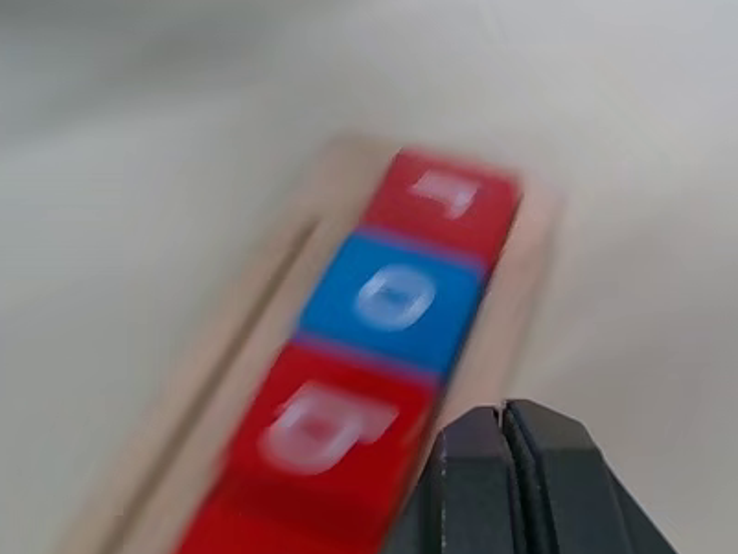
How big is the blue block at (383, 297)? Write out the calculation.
Physical span ≈ 3.0 cm
Edges: (322, 278), (467, 324)
Span in pixels = √((467 - 322)² + (324 - 278)²) = 152 px
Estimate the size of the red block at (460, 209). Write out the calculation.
Physical span ≈ 3.0 cm
Edges: (383, 182), (508, 226)
Span in pixels = √((508 - 383)² + (226 - 182)²) = 133 px
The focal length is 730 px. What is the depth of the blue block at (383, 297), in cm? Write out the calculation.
Distance from the camera = focal length · physical span / span in pixels = 730 · 3.0 / 152 = 14.4 cm
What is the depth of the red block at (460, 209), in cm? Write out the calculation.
Distance from the camera = focal length · physical span / span in pixels = 730 · 3.0 / 133 = 16.5 cm
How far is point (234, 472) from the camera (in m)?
0.118
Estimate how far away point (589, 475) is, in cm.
7.3
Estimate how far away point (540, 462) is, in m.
0.074
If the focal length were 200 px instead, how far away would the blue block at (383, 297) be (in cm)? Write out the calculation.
Distance from the camera = focal length · physical span / span in pixels = 200 · 3.0 / 152 = 3.9 cm
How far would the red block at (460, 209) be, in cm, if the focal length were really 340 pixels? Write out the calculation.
Distance from the camera = focal length · physical span / span in pixels = 340 · 3.0 / 133 = 7.7 cm
